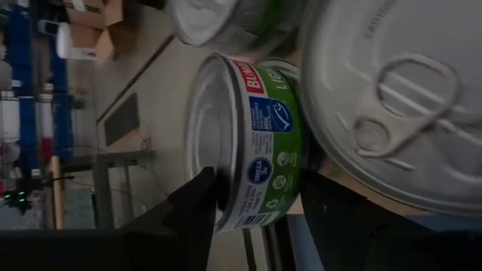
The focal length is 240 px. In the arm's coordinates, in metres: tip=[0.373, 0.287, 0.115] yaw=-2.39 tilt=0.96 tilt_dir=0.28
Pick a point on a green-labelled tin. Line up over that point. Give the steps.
Green-labelled tin: pixel (259, 143)
Spot straight below the gripper: (272, 179)
Offset right in the picture ≈ 0.013 m (measured parallel to the ground, though from here the point appears left of the landing spot)
Offset up in the picture ≈ 0.017 m
Picture right, in the arm's axes = (cos(yaw), sin(yaw)) = (cos(-2.39), sin(-2.39)) = (-0.731, -0.683)
Picture up, in the arm's axes = (-sin(yaw), cos(yaw)) = (0.683, -0.731)
Move = offset right · picture right + offset up · picture up = 0.013 · (-0.731, -0.683) + 0.017 · (0.683, -0.731) = (0.002, -0.021) m
Goal = tip + move = (0.373, 0.287) + (0.002, -0.021) = (0.375, 0.266) m
Length of the move = √(0.002² + (-0.021)²) = 0.021 m
Already lined up (within 0.02 m)? 0.021 ≥ 0.02, so no
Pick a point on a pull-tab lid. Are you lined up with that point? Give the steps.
Pull-tab lid: pixel (398, 98)
Spot straight below the gripper: (272, 179)
Offset right in the picture ≈ 0.053 m
Offset up in the picture ≈ 0.030 m
Picture right, in the arm's axes = (cos(yaw), sin(yaw)) = (cos(-2.39), sin(-2.39)) = (-0.731, -0.683)
Picture up, in the arm's axes = (-sin(yaw), cos(yaw)) = (0.683, -0.731)
Move = offset right · picture right + offset up · picture up = 0.053 · (-0.731, -0.683) + 0.030 · (0.683, -0.731) = (-0.018, -0.058) m
Goal = tip + move = (0.373, 0.287) + (-0.018, -0.058) = (0.355, 0.229) m
Length of the move = √((-0.018)² + (-0.058)²) = 0.061 m
Lined up (within 0.02 m)? 0.061 ≥ 0.02, so no
